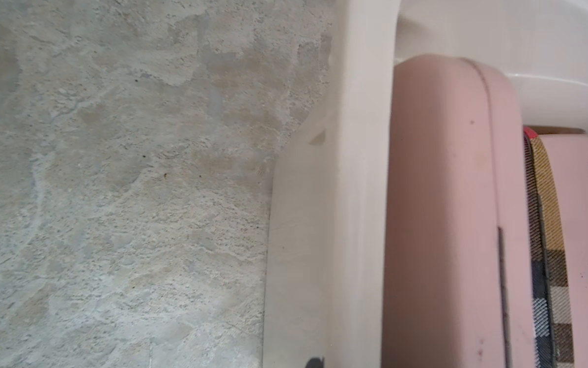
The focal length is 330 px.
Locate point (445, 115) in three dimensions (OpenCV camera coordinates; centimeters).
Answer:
(3.8, -1.6, 7.8)

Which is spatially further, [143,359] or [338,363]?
[143,359]

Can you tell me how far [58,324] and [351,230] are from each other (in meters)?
0.21

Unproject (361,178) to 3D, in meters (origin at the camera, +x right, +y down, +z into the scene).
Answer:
(0.014, -0.001, 0.068)

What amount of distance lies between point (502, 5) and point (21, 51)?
0.813 feet

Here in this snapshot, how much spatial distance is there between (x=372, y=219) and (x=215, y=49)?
209 millimetres

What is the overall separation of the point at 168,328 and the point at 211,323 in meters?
0.03

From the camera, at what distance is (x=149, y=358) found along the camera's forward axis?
214 mm

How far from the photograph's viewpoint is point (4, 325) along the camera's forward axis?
0.20 m

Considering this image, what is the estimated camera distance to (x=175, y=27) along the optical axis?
233mm

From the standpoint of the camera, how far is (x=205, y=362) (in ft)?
0.73

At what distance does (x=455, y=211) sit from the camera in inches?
2.88

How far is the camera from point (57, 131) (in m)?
0.21

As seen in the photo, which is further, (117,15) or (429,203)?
(117,15)

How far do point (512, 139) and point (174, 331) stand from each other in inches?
8.42

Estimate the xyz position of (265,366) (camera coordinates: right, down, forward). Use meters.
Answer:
(-0.017, 0.112, 0.220)

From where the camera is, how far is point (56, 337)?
0.666 ft

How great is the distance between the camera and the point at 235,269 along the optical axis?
0.757 feet

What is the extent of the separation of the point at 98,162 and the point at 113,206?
0.03m

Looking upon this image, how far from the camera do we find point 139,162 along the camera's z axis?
221mm

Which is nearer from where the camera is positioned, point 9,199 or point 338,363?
point 338,363

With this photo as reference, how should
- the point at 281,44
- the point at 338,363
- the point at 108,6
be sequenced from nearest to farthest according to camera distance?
the point at 338,363, the point at 108,6, the point at 281,44

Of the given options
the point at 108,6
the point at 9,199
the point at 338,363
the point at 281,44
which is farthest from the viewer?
the point at 281,44
